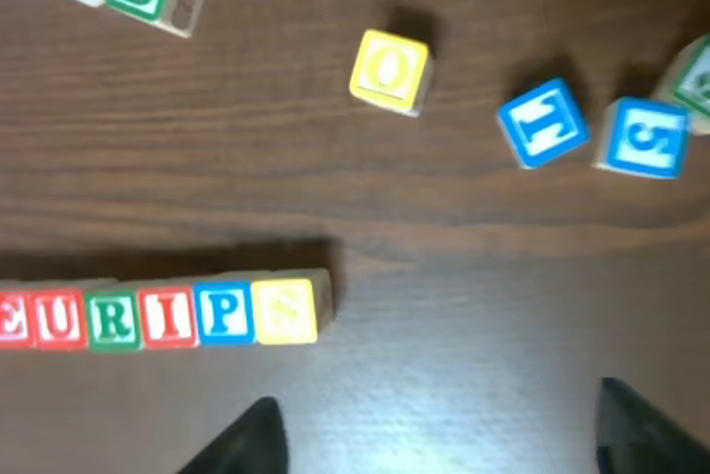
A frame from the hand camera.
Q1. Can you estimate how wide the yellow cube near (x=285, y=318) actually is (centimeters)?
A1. 2.9 cm

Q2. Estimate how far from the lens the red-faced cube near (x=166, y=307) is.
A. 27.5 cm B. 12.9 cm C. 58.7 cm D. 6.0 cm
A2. A.

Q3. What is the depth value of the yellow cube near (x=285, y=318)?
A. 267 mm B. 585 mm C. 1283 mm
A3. A.

